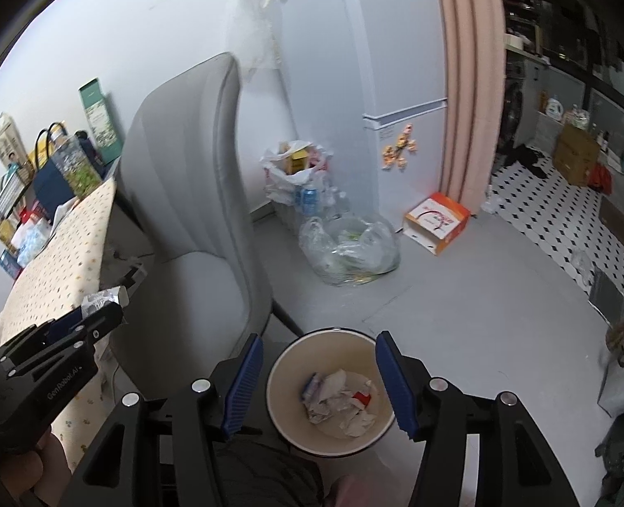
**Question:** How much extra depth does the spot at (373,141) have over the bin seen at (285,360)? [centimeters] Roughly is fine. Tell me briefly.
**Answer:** Roughly 30 cm farther from the camera.

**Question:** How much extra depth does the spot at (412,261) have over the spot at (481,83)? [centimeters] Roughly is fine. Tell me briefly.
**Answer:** Roughly 41 cm farther from the camera.

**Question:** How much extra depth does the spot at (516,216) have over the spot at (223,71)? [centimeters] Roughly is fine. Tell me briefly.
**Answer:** Roughly 76 cm farther from the camera.

